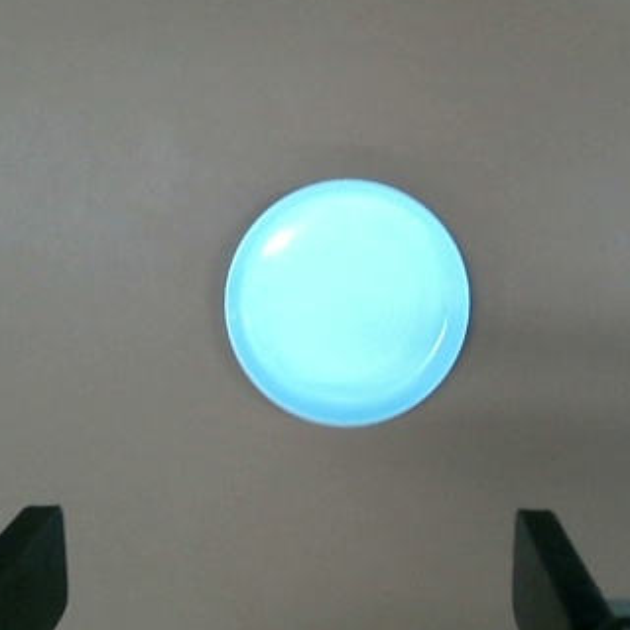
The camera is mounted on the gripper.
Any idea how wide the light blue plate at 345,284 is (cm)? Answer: 18.6 cm.
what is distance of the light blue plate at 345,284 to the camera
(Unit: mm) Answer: 592 mm.
